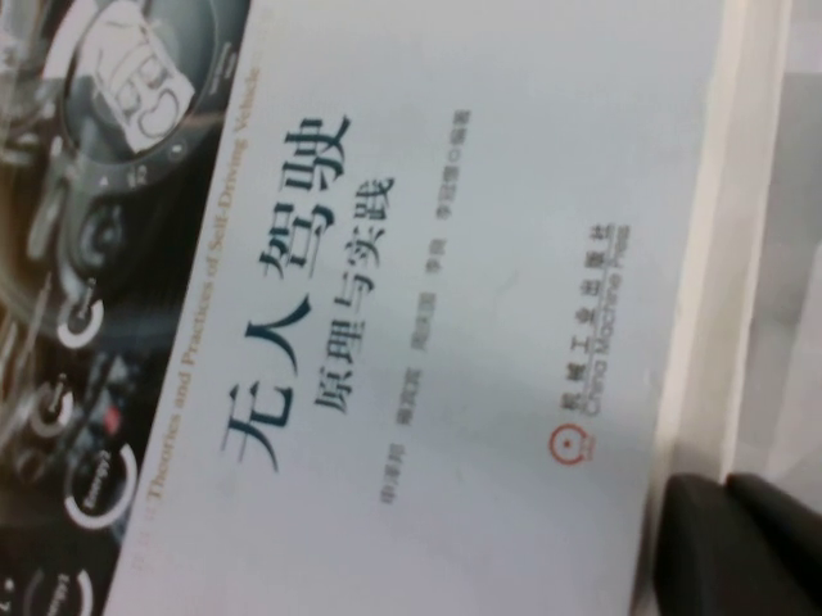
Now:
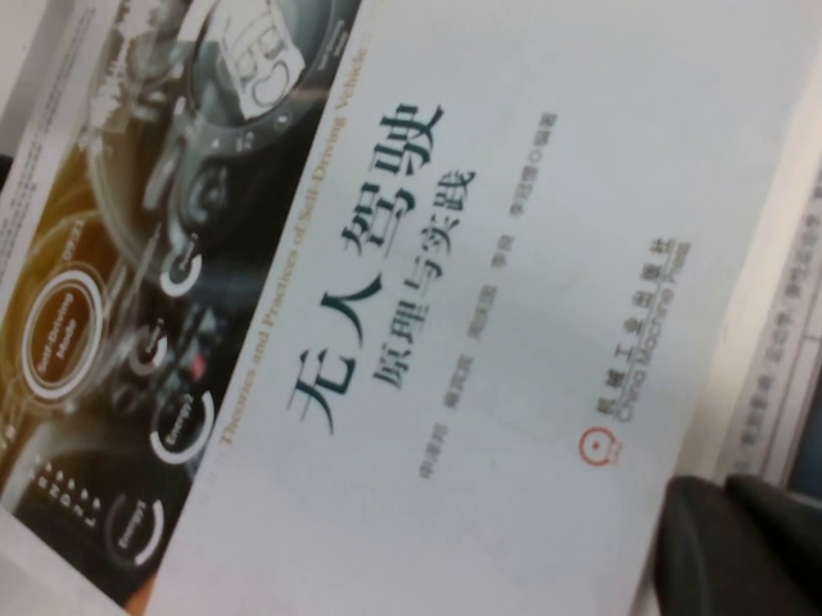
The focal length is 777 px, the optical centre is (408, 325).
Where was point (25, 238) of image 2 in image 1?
out of view
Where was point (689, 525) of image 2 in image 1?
on the gripper
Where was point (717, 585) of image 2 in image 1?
on the gripper
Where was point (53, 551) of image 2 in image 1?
out of view
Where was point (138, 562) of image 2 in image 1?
out of view
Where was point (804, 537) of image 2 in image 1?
on the gripper
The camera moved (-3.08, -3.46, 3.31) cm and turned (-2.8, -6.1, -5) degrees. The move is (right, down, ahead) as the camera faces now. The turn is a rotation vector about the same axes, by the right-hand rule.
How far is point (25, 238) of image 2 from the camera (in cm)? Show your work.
Same point in image 1: out of view, so can't triangulate
Estimated depth ≈ 23.3 cm
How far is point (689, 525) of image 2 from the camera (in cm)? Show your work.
Same point in image 1: it moves with the camera, so can't triangulate
Estimated depth ≈ 10.2 cm
